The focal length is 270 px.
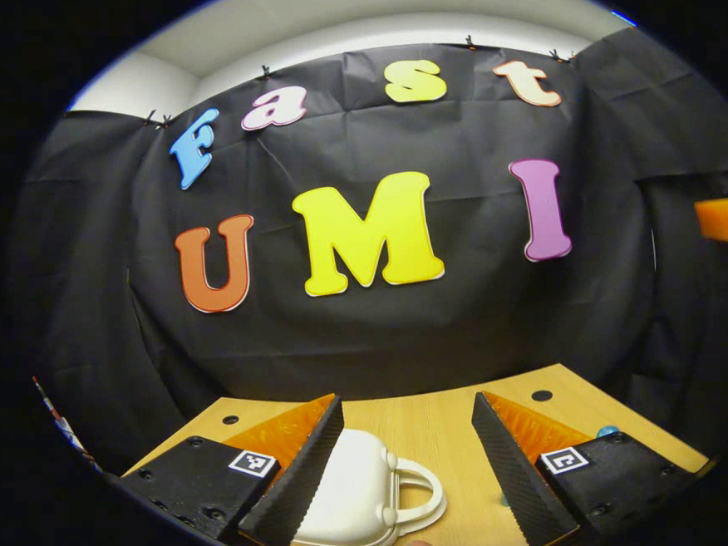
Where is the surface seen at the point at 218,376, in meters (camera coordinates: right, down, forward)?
(-0.469, 0.349, 0.672)

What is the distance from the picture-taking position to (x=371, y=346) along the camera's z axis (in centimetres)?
59.5

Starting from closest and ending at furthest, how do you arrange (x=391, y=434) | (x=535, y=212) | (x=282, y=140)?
1. (x=391, y=434)
2. (x=535, y=212)
3. (x=282, y=140)

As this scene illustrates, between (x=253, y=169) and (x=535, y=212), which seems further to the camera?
(x=253, y=169)

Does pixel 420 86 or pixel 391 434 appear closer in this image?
pixel 391 434

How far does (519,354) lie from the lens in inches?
21.47

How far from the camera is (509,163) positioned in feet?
1.755

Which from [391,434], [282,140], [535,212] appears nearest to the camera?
[391,434]

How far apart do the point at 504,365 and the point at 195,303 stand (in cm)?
88.6

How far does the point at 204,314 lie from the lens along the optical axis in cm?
67.2

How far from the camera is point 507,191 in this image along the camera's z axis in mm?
540

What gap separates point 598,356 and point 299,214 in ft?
3.030

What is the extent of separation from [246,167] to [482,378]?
914mm

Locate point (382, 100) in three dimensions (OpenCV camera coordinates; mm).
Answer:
(23, -552, 591)

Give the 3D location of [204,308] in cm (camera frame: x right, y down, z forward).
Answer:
(-48.0, 10.9, 67.1)

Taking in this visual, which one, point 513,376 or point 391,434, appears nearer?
point 391,434

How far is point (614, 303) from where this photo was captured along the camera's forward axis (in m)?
0.473

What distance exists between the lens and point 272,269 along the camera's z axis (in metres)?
0.632

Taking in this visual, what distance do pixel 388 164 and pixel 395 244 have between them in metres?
0.228

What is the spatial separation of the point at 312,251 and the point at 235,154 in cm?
45.2

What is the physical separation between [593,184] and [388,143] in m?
0.586

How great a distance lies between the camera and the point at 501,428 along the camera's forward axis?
0.080 meters

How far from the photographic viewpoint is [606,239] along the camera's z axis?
48.3 centimetres
